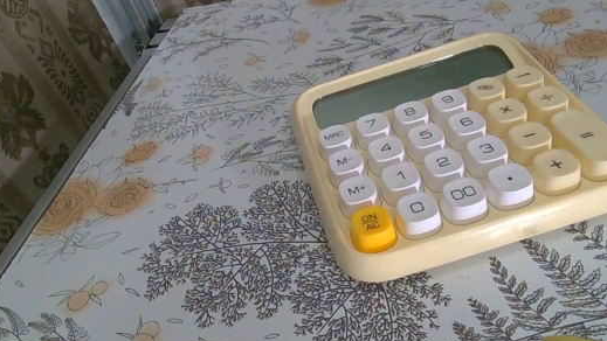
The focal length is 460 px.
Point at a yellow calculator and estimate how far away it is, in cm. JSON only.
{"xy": [469, 150], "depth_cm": 19.0}
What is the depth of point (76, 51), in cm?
40.9
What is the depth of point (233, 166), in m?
0.26
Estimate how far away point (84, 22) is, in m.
0.42
